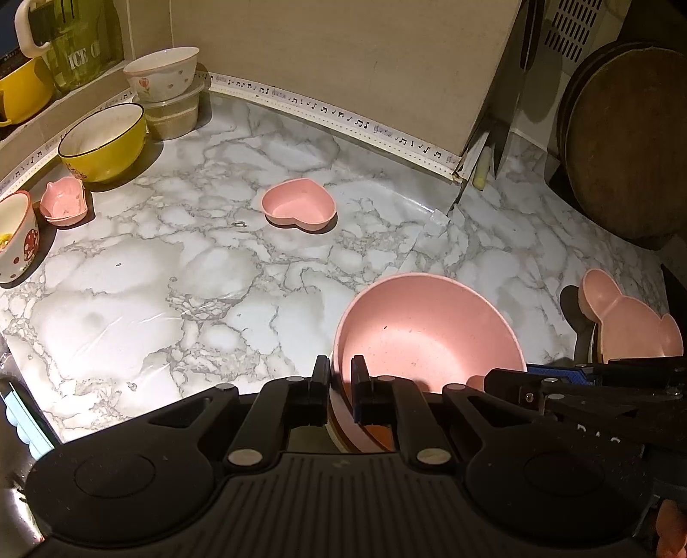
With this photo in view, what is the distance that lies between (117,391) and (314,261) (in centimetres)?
21.5

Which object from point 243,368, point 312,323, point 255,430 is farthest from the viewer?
point 312,323

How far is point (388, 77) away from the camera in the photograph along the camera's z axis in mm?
283

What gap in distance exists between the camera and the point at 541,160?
1.456 ft

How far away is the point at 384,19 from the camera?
233 mm

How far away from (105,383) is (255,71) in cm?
40.5

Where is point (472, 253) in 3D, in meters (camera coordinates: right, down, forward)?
(0.147, -0.036, 0.337)

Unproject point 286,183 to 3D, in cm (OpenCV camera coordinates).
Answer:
(-5.6, -10.8, 32.6)

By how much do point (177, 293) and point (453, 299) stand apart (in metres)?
0.228

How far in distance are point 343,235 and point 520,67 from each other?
1.067ft

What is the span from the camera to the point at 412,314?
0.200m

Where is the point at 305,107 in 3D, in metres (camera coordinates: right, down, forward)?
(-0.044, -0.223, 0.360)

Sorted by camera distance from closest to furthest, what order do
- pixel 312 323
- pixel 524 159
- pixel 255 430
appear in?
pixel 255 430 → pixel 312 323 → pixel 524 159

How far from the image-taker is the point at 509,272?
33.1 cm

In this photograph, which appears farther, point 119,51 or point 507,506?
point 119,51

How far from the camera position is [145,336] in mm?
237

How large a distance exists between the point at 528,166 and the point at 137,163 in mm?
619

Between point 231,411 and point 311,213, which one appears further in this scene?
point 311,213

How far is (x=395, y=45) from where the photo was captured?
0.825 ft

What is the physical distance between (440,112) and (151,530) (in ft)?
1.177

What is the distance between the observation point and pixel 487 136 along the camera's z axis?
44.1 centimetres

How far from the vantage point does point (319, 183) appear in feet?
1.197

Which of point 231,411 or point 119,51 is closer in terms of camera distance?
point 231,411
